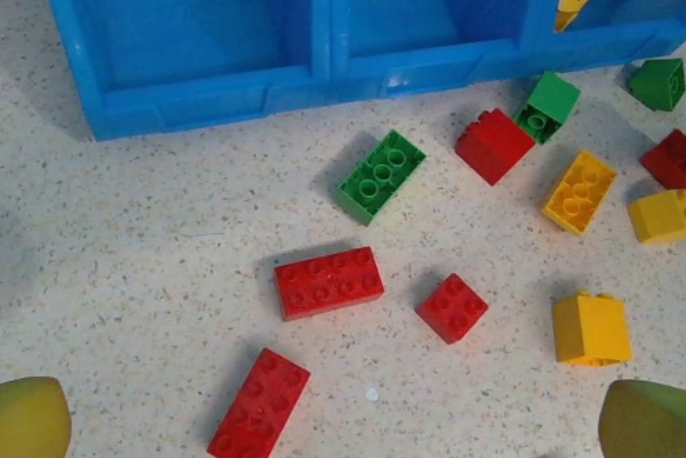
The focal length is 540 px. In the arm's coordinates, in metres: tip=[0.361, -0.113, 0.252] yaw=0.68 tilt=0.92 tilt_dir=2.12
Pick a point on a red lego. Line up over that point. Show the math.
Red lego: pixel (245, 439)
Where the gripper would land: (263, 444)
Offset right in the image ≈ -0.010 m
Offset up in the image ≈ 0.003 m
Image right, in the arm's axes = (cos(yaw), sin(yaw)) = (cos(0.68), sin(0.68)) = (0.778, 0.629)
Image up, in the arm's axes = (-sin(yaw), cos(yaw)) = (-0.629, 0.778)
Move = offset right · image right + offset up · image up = -0.010 · (0.778, 0.629) + 0.003 · (-0.629, 0.778) = (-0.010, -0.004) m
Goal = tip + move = (0.361, -0.113) + (-0.010, -0.004) = (0.351, -0.117) m
Length of the move = √((-0.010)² + (-0.004)²) = 0.011 m
Lined up to begin with (within 0.02 m)? 0.011 < 0.02, so yes
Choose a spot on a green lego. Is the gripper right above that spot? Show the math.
Green lego: pixel (376, 178)
Where the gripper would land: (263, 444)
Offset right in the image ≈ 0.065 m
Offset up in the image ≈ 0.165 m
Image right, in the arm's axes = (cos(yaw), sin(yaw)) = (cos(0.68), sin(0.68)) = (0.778, 0.629)
Image up, in the arm's axes = (-sin(yaw), cos(yaw)) = (-0.629, 0.778)
Move = offset right · image right + offset up · image up = 0.065 · (0.778, 0.629) + 0.165 · (-0.629, 0.778) = (-0.053, 0.169) m
Goal = tip + move = (0.361, -0.113) + (-0.053, 0.169) = (0.308, 0.056) m
Length of the move = √((-0.053)² + 0.169²) = 0.177 m
Lined up (within 0.02 m)? 0.177 ≥ 0.02, so no
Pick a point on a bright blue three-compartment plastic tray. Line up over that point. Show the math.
Bright blue three-compartment plastic tray: pixel (215, 2)
Where the gripper would land: (263, 444)
Offset right in the image ≈ -0.057 m
Offset up in the image ≈ 0.322 m
Image right, in the arm's axes = (cos(yaw), sin(yaw)) = (cos(0.68), sin(0.68)) = (0.778, 0.629)
Image up, in the arm's axes = (-sin(yaw), cos(yaw)) = (-0.629, 0.778)
Move = offset right · image right + offset up · image up = -0.057 · (0.778, 0.629) + 0.322 · (-0.629, 0.778) = (-0.247, 0.215) m
Goal = tip + move = (0.361, -0.113) + (-0.247, 0.215) = (0.114, 0.102) m
Length of the move = √((-0.247)² + 0.215²) = 0.327 m
Lined up to begin with (within 0.02 m)? 0.327 ≥ 0.02, so no
